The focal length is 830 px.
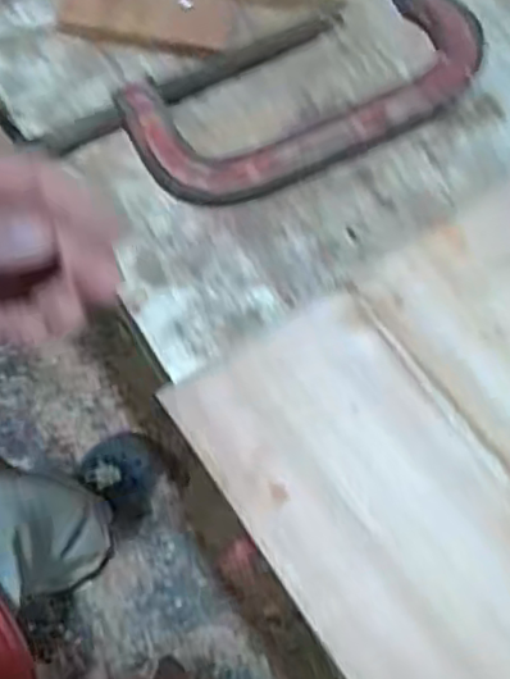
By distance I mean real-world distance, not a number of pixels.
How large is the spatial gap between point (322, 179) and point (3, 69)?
28.7 centimetres

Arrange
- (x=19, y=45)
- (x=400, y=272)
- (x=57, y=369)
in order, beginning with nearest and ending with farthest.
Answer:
(x=400, y=272) → (x=19, y=45) → (x=57, y=369)

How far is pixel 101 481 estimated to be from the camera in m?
1.389

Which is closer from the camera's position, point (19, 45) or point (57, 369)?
point (19, 45)

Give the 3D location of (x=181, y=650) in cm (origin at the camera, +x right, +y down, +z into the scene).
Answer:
(-12.1, 49.9, 133.2)

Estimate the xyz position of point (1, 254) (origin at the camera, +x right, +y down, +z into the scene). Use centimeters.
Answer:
(-9.8, -3.3, 31.4)

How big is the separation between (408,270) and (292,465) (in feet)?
0.564

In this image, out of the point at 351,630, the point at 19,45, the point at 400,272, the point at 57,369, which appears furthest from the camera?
the point at 57,369

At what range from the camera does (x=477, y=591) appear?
539 millimetres

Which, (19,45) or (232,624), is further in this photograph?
(232,624)

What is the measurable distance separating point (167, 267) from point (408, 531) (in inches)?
10.08

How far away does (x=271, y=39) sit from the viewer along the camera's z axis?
69.1cm

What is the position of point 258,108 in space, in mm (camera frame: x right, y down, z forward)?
(1, -190, 680)

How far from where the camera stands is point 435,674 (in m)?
0.525

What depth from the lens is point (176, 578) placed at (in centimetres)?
136.8

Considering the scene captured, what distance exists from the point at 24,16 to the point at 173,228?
24.1cm

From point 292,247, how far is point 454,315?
0.129 metres

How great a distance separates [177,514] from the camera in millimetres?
1392

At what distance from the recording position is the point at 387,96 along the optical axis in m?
0.657

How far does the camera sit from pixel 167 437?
140.9 cm

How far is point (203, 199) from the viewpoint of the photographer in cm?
63.9

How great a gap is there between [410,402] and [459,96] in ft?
0.874

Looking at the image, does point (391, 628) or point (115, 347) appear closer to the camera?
point (391, 628)
